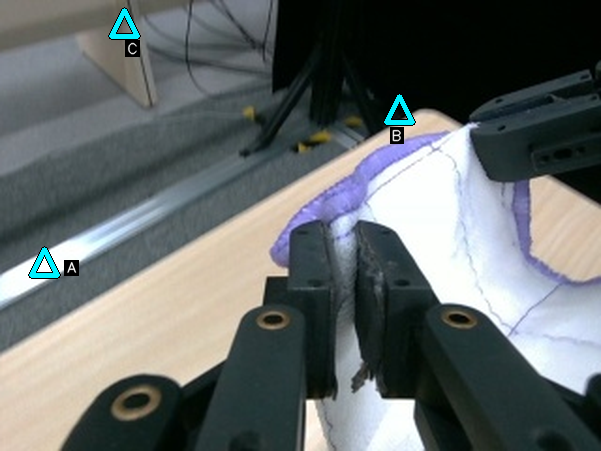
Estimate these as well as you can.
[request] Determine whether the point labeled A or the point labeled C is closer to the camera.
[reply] point labeled A
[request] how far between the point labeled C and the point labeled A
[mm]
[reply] 792
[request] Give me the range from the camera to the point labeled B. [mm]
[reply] 1353
